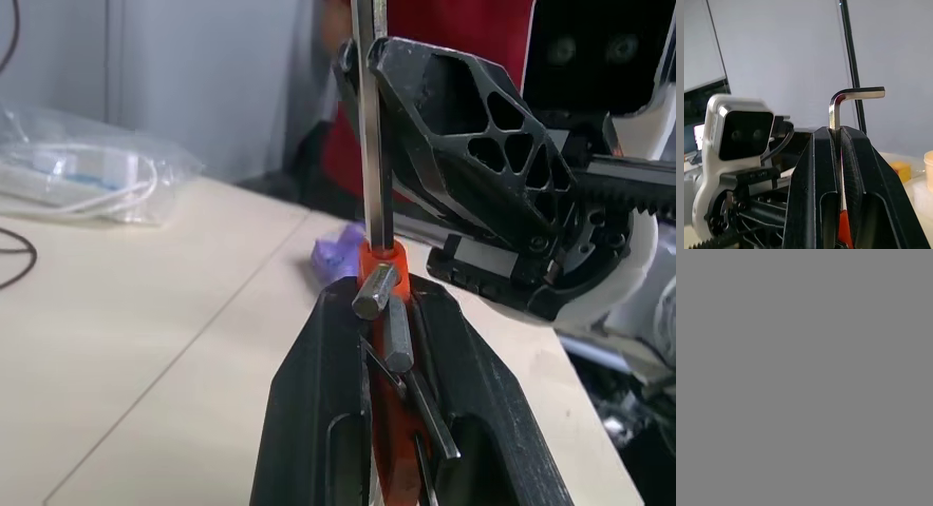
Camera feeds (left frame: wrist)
<question>Pixel (638,312) or pixel (285,394), farther from camera?</question>
<answer>Pixel (638,312)</answer>
<question>What is the distance between pixel (394,162) and the hex key holder at (383,261), measured point to point (centimetres)?</question>
<answer>~1.9 cm</answer>
<question>i need the depth for pixel (619,31)
In centimetres, please.</question>
<answer>~11.7 cm</answer>
<question>What is the true 3D distance from pixel (285,394) to pixel (106,223) (centimetres)?</question>
<answer>~51.7 cm</answer>
<question>Between pixel (106,223) and the hex key holder at (383,261), which is further from where the shot was taken?</question>
<answer>Pixel (106,223)</answer>
<question>Find the distance between pixel (619,31) and pixel (638,312). In centimetres, please.</question>
<answer>~12.3 cm</answer>
<question>What's the distance to pixel (394,162) from the camera position (centimetres)?</question>
<answer>~8.0 cm</answer>
